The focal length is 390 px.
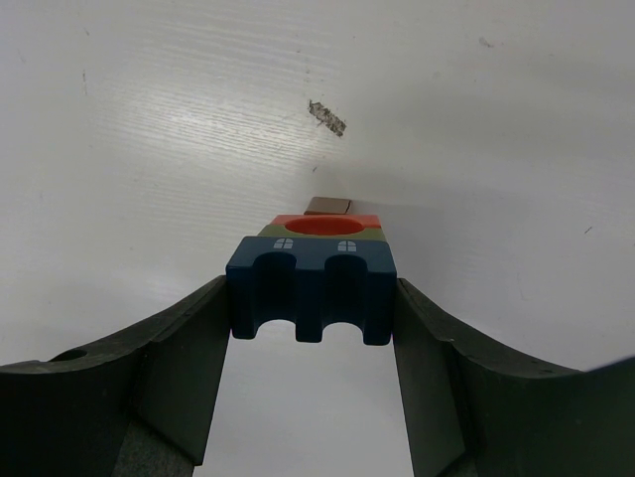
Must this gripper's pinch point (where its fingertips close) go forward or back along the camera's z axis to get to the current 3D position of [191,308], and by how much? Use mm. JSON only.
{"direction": "back", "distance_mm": 41}

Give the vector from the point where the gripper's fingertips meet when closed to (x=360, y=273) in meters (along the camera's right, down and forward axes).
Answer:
(0.018, -0.005, -0.006)

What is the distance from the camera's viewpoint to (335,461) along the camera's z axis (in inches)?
13.41

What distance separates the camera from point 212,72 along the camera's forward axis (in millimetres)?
268

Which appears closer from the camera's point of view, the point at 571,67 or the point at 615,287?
the point at 571,67

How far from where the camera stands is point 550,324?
0.30m

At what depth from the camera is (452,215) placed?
28.4 centimetres

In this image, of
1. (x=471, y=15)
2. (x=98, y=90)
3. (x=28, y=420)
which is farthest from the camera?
(x=98, y=90)

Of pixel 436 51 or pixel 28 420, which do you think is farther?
pixel 436 51

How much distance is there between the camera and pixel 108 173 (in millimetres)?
289

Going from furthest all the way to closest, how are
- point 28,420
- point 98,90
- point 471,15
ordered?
point 98,90, point 471,15, point 28,420

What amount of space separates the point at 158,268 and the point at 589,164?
1.077ft

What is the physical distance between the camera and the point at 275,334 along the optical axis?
31.3cm

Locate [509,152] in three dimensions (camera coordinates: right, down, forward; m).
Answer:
(0.128, -0.058, 0.272)

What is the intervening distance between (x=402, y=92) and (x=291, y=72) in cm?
7.7

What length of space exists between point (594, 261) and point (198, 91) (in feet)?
1.03

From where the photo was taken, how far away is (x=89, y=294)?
1.030ft

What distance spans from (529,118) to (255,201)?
0.660 feet

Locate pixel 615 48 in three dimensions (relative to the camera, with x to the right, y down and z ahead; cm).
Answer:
(19.0, -12.3, 25.3)

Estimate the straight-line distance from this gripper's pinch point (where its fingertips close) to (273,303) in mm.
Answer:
16

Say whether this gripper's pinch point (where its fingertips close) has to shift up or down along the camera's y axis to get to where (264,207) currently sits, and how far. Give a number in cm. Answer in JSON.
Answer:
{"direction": "up", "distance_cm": 4.0}

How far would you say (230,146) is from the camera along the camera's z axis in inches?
11.03

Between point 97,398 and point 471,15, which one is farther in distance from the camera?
point 471,15

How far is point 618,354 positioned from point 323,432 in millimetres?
247

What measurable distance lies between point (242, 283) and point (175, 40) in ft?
0.69

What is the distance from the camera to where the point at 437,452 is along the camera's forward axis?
85mm

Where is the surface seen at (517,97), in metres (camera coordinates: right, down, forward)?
(0.130, -0.094, 0.263)
